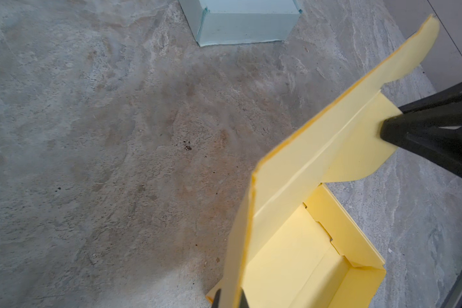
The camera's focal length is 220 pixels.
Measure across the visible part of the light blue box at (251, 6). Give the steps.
Actual size ~ 16.2 cm
Edge pixels: (181, 6), (299, 6)
Size in pixels = 299 - 181 = 118 px
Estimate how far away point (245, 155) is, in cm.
25.4
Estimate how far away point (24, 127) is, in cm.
18.0
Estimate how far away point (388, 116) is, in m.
0.16
